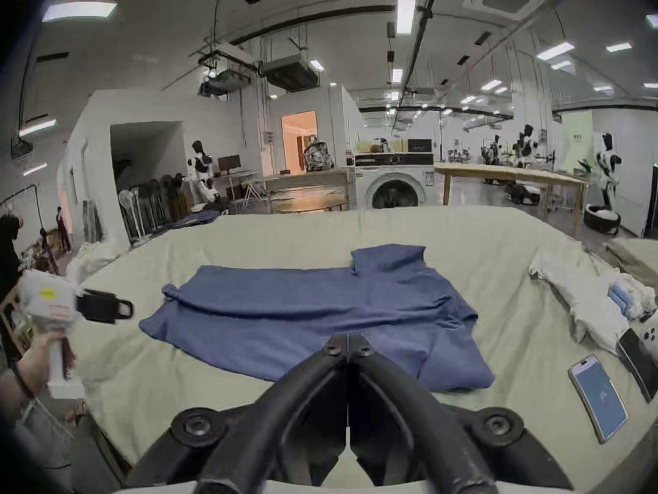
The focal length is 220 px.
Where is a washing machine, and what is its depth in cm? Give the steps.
Pixel: (390, 179)
Edges: (355, 182), (434, 177)
Size in the image = √((434 - 355)² + (182 - 177)²) = 79 px
True size ≈ 58.2 cm
Depth = focal length · true size / size in the image = 220 · 58.2 / 79 = 162.1 cm
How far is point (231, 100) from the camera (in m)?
5.105
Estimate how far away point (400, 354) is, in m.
0.280
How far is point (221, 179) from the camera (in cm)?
501.5
